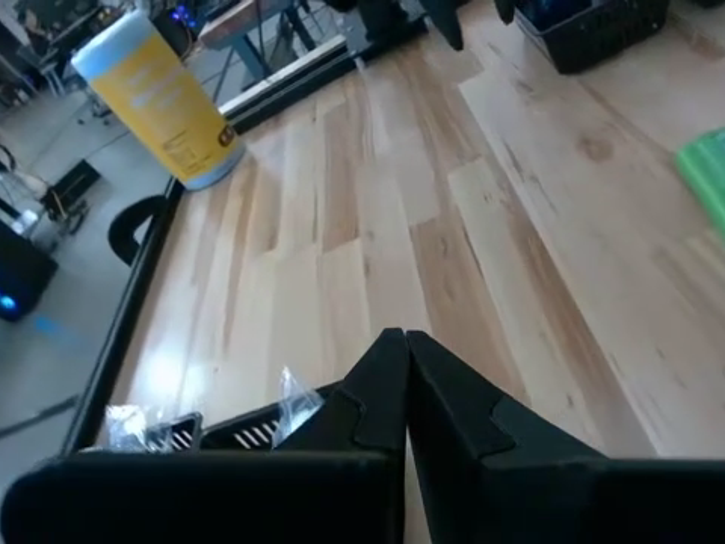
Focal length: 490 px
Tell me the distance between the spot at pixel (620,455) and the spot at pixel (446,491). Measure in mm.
A string stretched from the spot at pixel (620,455) to the spot at pixel (446,491) would measure 188 mm.
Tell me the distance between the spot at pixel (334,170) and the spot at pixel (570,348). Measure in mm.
A string stretched from the spot at pixel (334,170) to the spot at pixel (570,348) would measure 341 mm.
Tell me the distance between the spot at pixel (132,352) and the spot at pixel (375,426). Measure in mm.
A string stretched from the spot at pixel (132,352) to the spot at pixel (375,426) would measure 498 mm.
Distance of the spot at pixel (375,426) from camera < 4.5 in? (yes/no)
yes
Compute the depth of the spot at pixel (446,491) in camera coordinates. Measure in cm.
In camera coordinates, the spot at pixel (446,491) has a depth of 7.2 cm.
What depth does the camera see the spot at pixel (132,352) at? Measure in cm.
In this image, the depth of the spot at pixel (132,352) is roughly 49.7 cm.
